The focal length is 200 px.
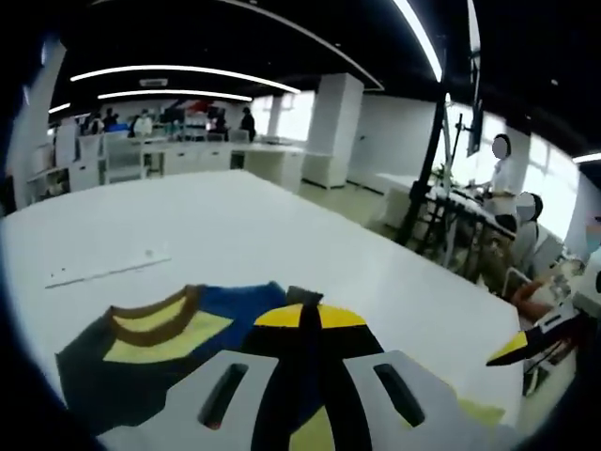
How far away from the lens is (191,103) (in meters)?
4.549

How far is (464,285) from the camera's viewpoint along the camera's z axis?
12.59 inches

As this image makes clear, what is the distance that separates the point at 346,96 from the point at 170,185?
4.137 meters

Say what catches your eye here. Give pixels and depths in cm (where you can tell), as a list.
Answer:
- thin white strip (108, 268)
- collar (155, 315): 15.8 cm
- dark stand (425, 170): 54.3 cm

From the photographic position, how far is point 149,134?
362.9cm

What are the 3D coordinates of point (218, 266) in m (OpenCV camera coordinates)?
(-0.138, 0.069, 0.278)

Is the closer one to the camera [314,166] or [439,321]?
[439,321]

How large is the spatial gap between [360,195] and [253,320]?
4.136 metres

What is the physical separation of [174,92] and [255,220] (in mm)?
6419

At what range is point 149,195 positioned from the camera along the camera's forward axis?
1.496 feet

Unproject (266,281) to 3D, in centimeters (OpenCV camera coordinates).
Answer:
(-6.0, 8.6, 27.2)

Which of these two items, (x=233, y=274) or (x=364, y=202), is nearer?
(x=233, y=274)

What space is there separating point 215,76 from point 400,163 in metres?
5.626

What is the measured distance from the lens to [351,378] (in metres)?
0.047

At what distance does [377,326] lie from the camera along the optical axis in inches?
8.72

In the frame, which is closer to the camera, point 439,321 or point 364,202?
point 439,321

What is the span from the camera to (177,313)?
173 mm

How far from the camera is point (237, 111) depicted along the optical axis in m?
5.540
